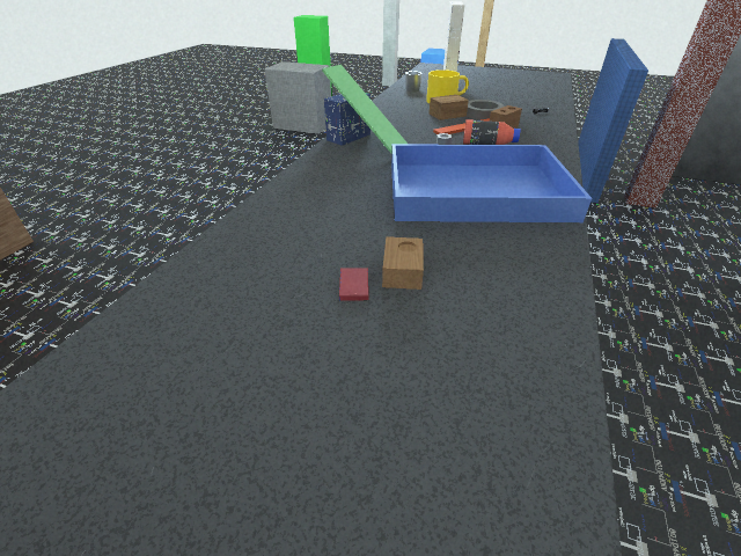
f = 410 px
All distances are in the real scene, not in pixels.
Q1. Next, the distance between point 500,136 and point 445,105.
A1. approximately 23.5 cm

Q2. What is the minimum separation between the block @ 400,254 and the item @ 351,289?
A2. approximately 1.8 cm

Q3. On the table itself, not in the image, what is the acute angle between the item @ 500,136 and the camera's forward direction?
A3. approximately 78 deg

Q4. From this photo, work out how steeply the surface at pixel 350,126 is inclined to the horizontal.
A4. approximately 90 deg

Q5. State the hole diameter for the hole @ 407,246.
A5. approximately 2.6 cm

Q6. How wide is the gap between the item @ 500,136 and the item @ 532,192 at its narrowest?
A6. approximately 8.6 cm

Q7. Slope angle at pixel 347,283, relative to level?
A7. approximately 0 deg

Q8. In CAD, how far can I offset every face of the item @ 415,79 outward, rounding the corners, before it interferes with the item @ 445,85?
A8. approximately 7.9 cm

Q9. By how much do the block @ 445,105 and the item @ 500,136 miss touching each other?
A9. approximately 14.9 cm

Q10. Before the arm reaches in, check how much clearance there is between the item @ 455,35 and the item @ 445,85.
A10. approximately 5.0 cm

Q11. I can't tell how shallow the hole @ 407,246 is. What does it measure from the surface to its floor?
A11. approximately 0.5 cm

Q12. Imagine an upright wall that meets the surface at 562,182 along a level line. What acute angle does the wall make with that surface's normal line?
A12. approximately 90 deg

